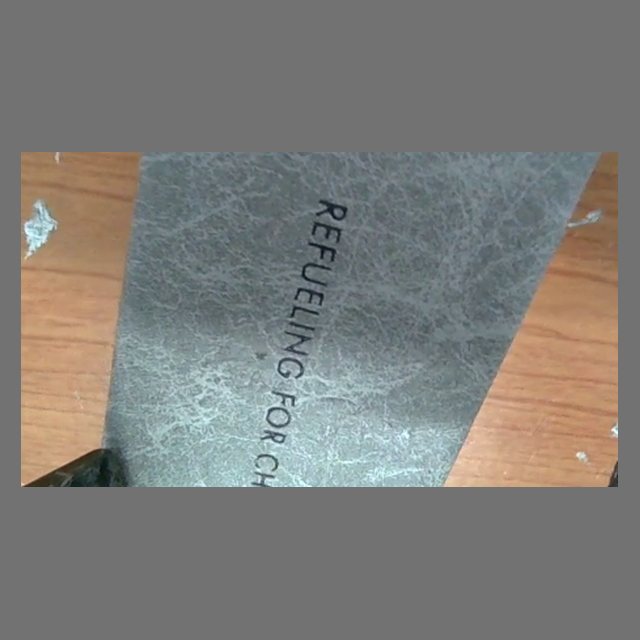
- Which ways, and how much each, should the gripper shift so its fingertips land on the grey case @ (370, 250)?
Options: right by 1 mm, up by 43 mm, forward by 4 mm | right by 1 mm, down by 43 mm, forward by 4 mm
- right by 1 mm, up by 43 mm, forward by 4 mm
